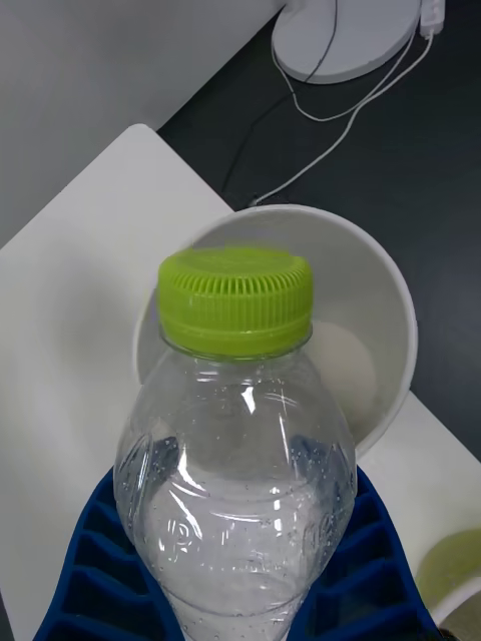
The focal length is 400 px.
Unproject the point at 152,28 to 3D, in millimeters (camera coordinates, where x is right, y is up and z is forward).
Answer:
(-310, 1097, 1445)

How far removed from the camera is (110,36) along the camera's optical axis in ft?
4.510

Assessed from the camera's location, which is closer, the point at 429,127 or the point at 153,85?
the point at 429,127

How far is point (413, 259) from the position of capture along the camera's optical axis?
120.7 centimetres

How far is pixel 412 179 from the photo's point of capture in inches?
50.64

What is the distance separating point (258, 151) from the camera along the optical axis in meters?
1.530

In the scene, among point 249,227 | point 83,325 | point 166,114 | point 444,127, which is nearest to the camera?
point 249,227

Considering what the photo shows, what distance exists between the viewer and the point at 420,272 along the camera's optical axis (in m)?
1.189

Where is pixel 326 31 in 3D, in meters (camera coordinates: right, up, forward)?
(0.358, 1.166, 1.552)

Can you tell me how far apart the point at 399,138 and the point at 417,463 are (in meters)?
1.271

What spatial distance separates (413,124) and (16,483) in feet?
5.007

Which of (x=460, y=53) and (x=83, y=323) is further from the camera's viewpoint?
(x=460, y=53)

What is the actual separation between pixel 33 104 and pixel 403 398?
5.285 ft

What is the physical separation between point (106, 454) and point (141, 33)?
1539 mm

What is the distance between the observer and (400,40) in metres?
1.418

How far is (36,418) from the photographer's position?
0.616 m

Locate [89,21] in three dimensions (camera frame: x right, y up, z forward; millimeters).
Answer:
(-492, 1015, 1305)

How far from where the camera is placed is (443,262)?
1174 millimetres

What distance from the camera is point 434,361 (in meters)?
1.102

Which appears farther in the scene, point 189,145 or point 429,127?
point 189,145

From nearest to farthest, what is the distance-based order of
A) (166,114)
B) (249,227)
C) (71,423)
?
1. (249,227)
2. (71,423)
3. (166,114)

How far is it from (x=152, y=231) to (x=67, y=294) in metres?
0.183

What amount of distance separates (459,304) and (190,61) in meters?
1.424
